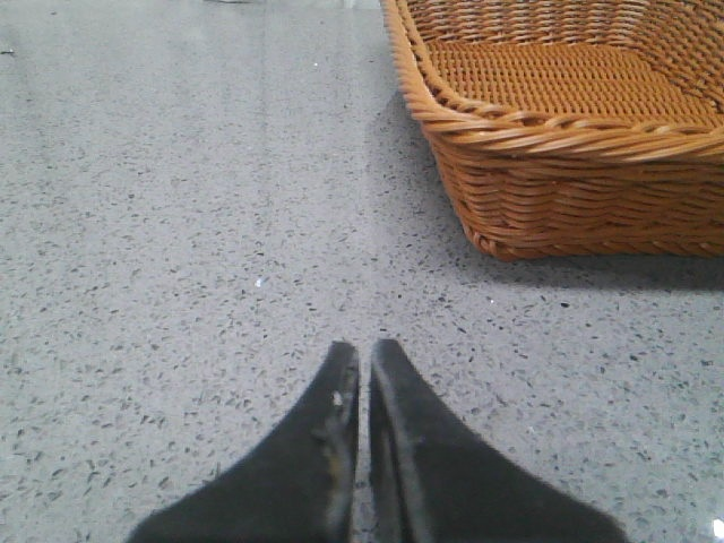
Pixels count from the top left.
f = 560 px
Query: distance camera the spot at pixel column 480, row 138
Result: 16.7 cm
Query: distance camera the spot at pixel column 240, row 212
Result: 24.8 cm
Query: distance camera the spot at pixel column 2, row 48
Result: 43.0 cm
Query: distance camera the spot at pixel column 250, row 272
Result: 21.3 cm
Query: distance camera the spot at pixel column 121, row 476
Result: 14.3 cm
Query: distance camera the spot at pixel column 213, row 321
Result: 19.0 cm
